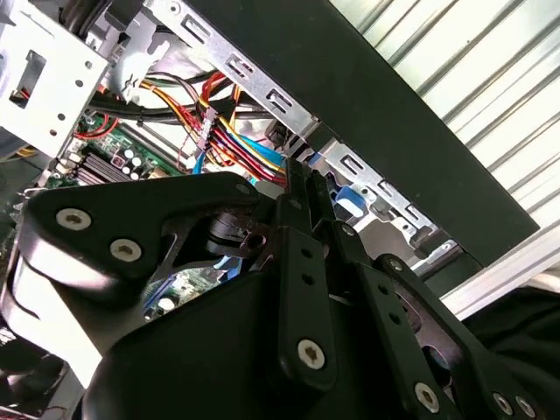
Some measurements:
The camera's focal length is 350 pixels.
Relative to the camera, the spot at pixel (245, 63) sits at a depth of 14.4 cm.
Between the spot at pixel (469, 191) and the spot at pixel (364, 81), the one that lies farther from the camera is the spot at pixel (469, 191).
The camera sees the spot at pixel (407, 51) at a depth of 29.9 cm.
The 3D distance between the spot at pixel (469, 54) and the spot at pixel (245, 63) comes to 25.1 cm.
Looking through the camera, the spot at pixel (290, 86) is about 14.5 cm away.
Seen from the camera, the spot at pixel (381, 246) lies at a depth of 27.1 cm.
